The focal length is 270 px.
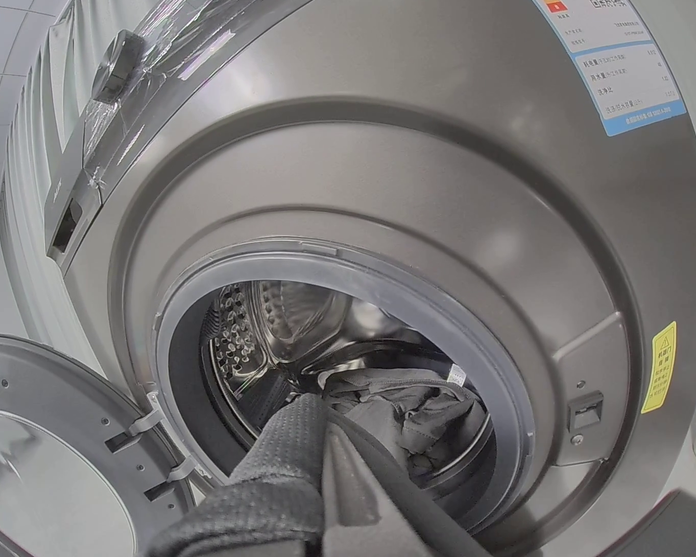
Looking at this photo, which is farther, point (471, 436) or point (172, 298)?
point (471, 436)

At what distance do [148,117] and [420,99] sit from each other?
0.561 feet

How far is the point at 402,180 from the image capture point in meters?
0.119

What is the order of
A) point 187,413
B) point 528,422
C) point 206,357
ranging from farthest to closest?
1. point 206,357
2. point 187,413
3. point 528,422

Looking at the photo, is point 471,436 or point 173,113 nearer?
point 173,113

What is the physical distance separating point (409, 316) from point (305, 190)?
0.272 ft

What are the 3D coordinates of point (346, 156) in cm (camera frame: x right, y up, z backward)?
(0.1, 5.8, -12.1)

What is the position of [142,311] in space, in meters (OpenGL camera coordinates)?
(-0.193, -0.031, -0.204)

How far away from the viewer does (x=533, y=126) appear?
0.093 metres

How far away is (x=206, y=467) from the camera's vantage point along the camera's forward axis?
24.6 cm

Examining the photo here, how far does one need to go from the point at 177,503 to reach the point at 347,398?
0.266 metres

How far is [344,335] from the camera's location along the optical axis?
47.0cm

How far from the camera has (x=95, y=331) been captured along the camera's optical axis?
0.245 metres

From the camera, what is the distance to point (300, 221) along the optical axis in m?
0.140

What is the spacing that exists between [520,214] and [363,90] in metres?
0.088

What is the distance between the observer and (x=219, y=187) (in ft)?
0.474

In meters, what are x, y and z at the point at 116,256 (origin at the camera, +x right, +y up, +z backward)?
(-0.211, 0.022, -0.188)

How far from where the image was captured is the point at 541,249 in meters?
0.109

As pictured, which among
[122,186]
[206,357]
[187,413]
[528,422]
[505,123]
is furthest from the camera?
[206,357]

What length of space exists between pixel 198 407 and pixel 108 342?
146 millimetres

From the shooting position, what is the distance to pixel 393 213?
0.411 ft

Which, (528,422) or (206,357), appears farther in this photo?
(206,357)

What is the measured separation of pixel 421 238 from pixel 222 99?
13.1cm
